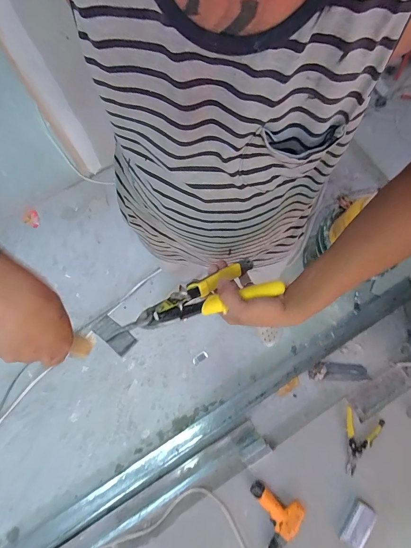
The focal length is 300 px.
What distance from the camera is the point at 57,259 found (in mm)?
1414

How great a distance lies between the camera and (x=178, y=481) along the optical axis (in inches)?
46.70

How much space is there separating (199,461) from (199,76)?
51.99 inches

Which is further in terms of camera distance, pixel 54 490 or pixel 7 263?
pixel 54 490

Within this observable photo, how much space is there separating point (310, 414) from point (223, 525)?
20.52 inches

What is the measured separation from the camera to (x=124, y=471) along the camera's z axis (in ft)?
3.922

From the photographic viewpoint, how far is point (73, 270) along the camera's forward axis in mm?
1398

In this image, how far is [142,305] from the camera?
4.477ft

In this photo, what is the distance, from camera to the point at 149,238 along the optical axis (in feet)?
1.944

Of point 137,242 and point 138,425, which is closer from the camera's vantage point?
point 138,425

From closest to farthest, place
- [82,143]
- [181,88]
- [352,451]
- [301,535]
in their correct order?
1. [181,88]
2. [301,535]
3. [352,451]
4. [82,143]

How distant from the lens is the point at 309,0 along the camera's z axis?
7.08 inches

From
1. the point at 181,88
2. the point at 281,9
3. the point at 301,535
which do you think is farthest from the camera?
the point at 301,535

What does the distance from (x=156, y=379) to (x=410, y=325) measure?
1.154 m

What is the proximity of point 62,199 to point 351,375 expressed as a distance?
1575 mm

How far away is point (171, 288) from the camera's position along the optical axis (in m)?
1.366

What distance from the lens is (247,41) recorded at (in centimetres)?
20.9

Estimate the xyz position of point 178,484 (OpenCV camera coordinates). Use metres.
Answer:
(-0.106, 0.821, 1.182)

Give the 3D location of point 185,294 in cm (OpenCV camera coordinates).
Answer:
(-2.9, 2.9, 43.5)

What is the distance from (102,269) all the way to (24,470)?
0.856 meters

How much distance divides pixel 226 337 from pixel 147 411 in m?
0.446

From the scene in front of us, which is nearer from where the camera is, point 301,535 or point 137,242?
point 301,535

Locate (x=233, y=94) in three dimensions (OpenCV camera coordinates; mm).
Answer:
(23, -145, 246)
